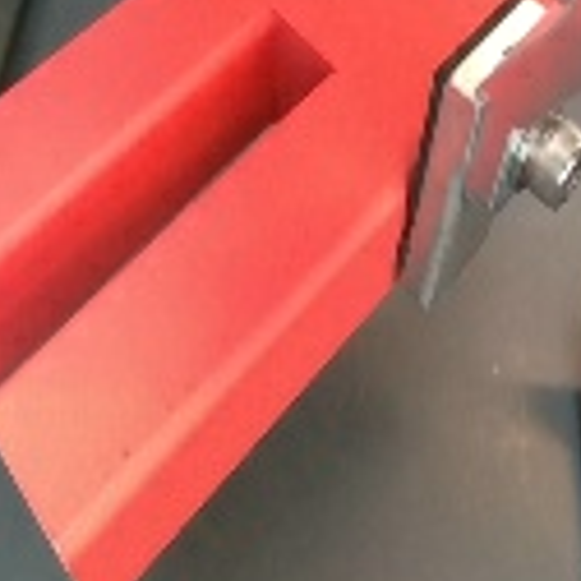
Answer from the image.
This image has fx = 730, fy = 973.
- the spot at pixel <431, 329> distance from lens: 23 centimeters
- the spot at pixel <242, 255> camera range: 13 centimeters
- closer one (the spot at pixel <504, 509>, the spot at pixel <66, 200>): The spot at pixel <66, 200>
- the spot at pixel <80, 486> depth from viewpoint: 11 centimeters
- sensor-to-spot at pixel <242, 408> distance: 13 centimeters
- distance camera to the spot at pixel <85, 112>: 14 centimeters
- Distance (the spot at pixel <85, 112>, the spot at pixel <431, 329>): 13 centimeters
